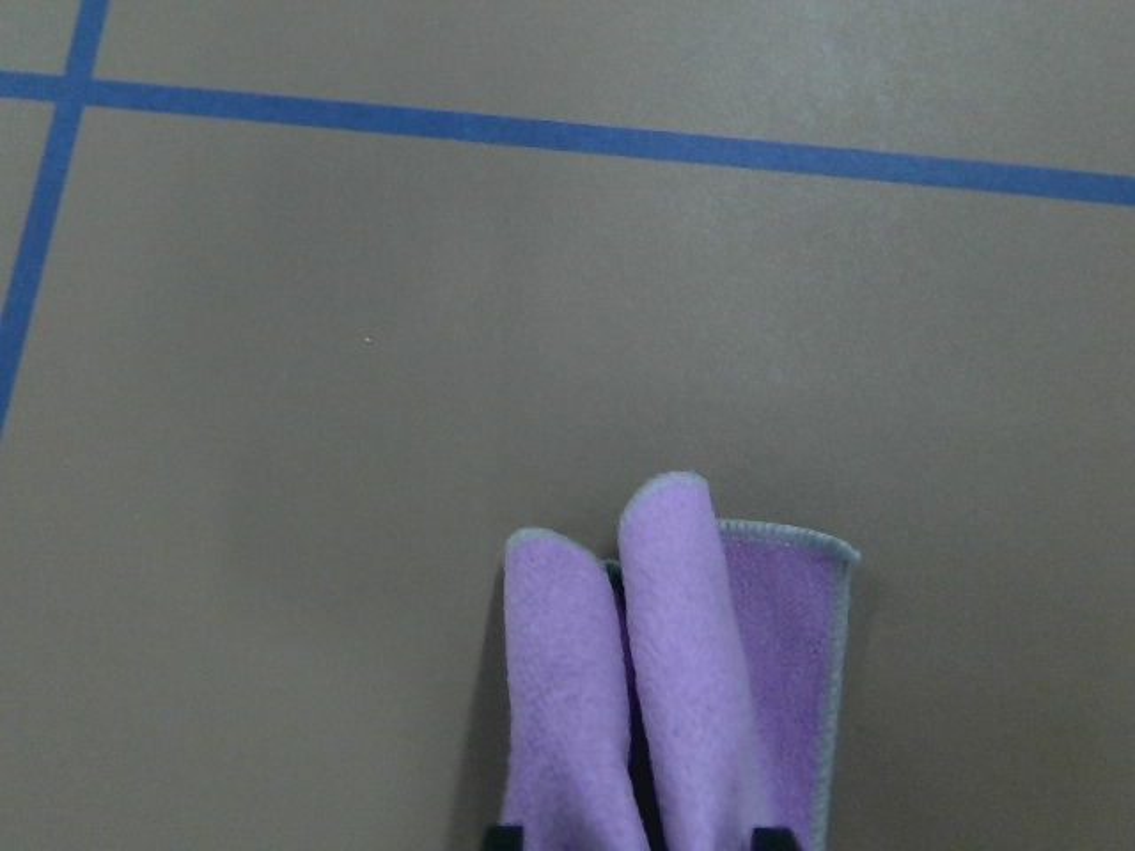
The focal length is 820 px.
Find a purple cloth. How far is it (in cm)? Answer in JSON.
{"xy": [570, 793], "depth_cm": 18.5}
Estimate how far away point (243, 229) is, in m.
0.270
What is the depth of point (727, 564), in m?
0.242
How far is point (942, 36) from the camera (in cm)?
27.1
